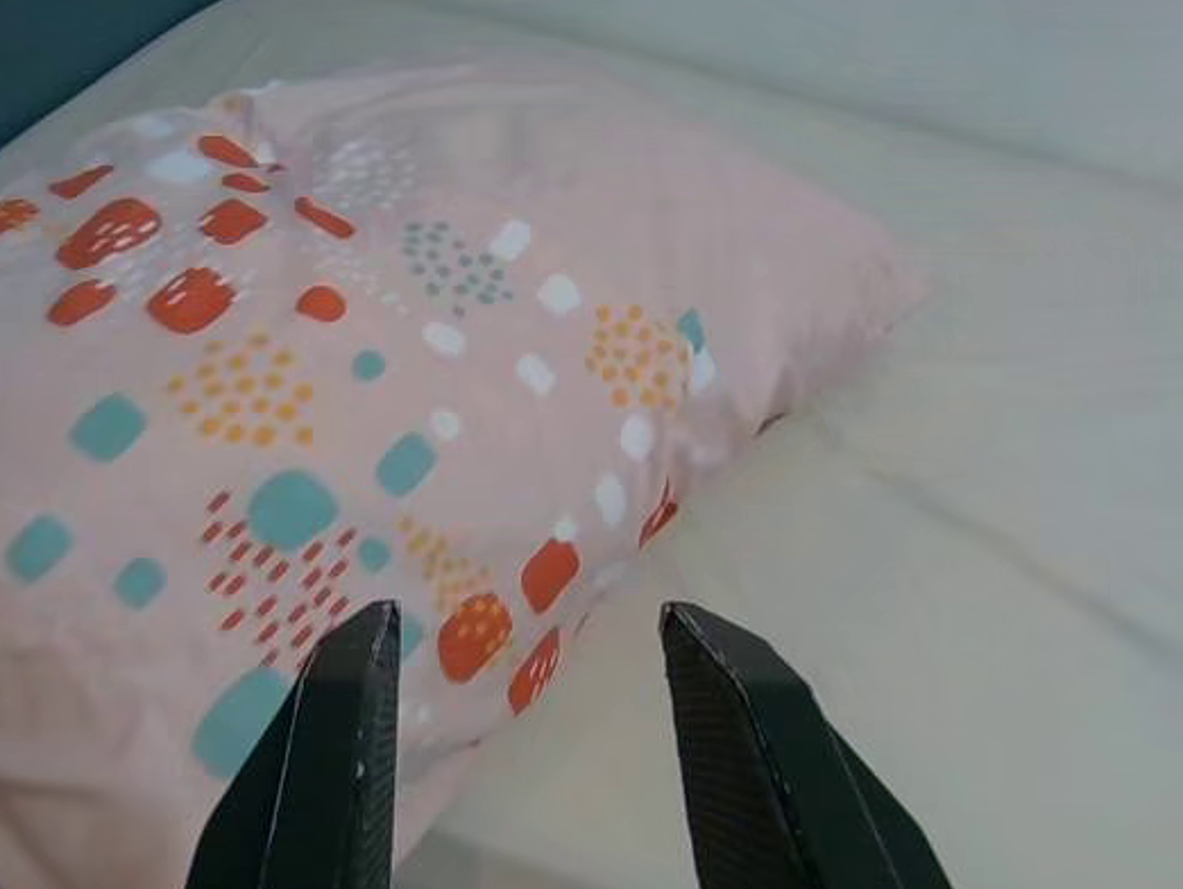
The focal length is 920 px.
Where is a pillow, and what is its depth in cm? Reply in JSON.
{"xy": [304, 352], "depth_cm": 36.0}
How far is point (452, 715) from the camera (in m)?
0.348
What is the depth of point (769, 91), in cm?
91.8
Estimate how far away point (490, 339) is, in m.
0.399
